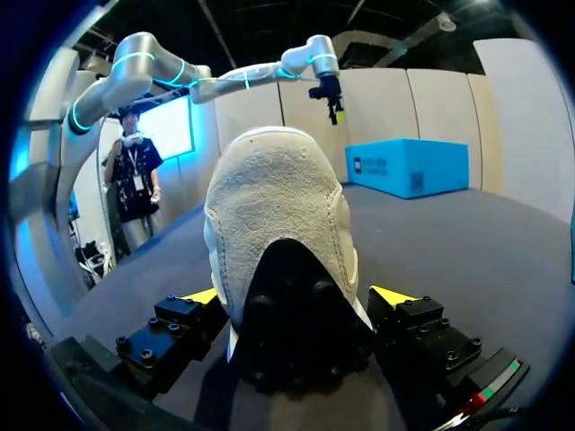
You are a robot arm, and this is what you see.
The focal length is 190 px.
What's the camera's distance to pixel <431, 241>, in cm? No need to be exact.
20 cm

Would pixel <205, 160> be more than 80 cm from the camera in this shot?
Yes

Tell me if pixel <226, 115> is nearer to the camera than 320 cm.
Yes

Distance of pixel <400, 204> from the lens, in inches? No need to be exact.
14 in

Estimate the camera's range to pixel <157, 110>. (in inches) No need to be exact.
53 in

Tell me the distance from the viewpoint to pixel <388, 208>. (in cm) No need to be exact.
34 cm

